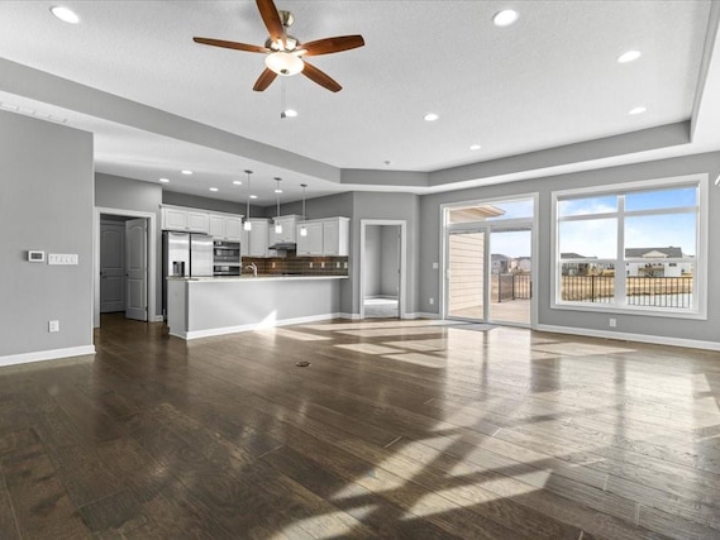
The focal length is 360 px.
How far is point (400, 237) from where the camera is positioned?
806 cm

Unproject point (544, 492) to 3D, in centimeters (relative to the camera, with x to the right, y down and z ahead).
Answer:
(91, 110, 179)

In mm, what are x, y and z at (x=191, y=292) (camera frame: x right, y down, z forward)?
(-2578, 348, 5555)

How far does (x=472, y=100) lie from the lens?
419cm

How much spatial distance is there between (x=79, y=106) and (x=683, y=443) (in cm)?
600

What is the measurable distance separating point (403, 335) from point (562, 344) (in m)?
2.32

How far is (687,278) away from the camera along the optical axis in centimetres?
529

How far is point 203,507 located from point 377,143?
5188 millimetres

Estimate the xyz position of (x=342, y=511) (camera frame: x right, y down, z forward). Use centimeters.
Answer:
(-8, 110, 164)

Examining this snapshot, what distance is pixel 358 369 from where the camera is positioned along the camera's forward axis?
3.92 m

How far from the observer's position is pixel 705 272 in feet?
16.4

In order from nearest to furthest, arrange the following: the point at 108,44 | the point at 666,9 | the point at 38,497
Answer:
1. the point at 38,497
2. the point at 666,9
3. the point at 108,44

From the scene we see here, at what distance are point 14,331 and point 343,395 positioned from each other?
374cm

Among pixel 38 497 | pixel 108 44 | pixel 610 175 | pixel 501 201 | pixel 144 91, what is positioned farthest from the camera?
pixel 501 201

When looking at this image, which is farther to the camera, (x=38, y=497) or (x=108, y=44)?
(x=108, y=44)

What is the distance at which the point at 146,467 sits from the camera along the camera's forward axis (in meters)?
1.98

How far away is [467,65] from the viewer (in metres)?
3.46

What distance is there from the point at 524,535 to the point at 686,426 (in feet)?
6.34

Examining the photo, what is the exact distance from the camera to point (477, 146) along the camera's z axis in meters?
5.75

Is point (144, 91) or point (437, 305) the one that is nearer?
point (144, 91)

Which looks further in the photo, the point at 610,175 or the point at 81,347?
the point at 610,175

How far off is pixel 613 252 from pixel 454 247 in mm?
2813

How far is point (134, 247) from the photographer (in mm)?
7570
